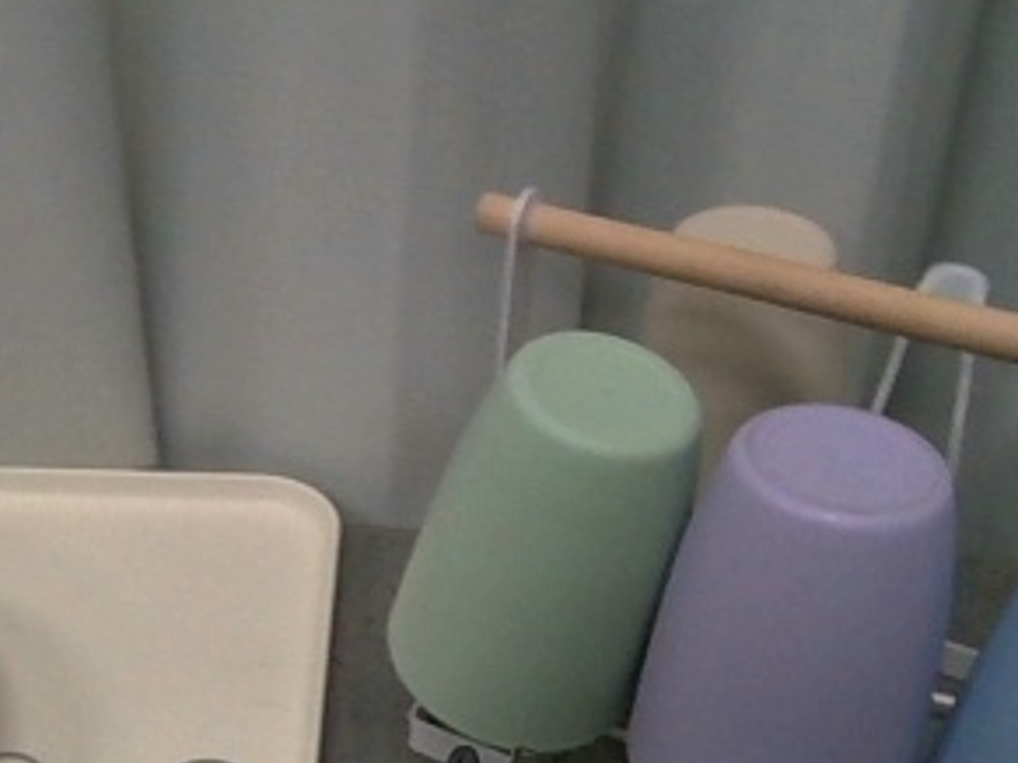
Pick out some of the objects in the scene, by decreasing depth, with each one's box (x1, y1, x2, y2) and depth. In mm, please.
- beige cup: [640, 203, 847, 480], 436 mm
- green cup: [388, 332, 703, 752], 377 mm

